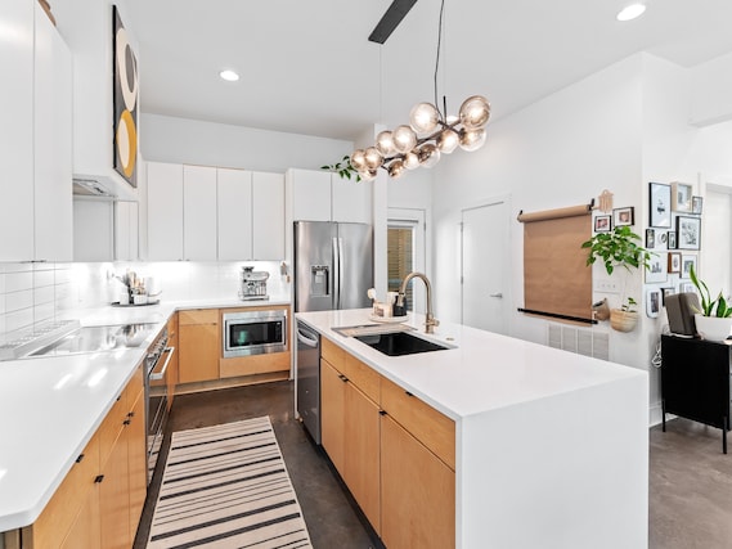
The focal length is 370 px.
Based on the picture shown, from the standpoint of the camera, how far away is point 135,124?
2.62m

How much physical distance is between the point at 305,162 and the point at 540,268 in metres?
3.08

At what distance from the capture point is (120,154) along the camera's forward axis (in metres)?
2.16

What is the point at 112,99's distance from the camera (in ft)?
6.74

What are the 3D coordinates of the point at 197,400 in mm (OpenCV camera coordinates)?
(-1658, 1242, 3671)

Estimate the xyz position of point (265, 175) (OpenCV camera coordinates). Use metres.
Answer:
(-1.15, -1.14, 4.29)

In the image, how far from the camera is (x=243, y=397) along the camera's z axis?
12.2 ft

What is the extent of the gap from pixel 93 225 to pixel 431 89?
10.1 feet

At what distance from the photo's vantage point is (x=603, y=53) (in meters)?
2.95

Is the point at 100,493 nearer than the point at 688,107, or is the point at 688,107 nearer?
the point at 100,493

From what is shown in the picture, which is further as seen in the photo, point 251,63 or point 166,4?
point 251,63

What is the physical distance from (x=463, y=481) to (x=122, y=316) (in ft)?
9.42

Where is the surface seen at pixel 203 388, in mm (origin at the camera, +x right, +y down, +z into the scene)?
(-1707, 1208, 3931)

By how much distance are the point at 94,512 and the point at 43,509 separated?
451 millimetres

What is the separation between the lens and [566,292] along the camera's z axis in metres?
3.49

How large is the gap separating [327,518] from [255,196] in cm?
333

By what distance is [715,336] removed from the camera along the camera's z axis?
2730 mm

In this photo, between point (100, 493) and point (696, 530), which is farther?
point (696, 530)

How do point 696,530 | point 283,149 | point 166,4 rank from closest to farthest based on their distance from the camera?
point 696,530
point 166,4
point 283,149

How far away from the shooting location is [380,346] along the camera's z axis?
249 centimetres

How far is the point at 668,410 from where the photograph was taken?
2.95 m

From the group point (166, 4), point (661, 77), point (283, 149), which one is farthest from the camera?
point (283, 149)

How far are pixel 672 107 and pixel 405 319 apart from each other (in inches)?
112
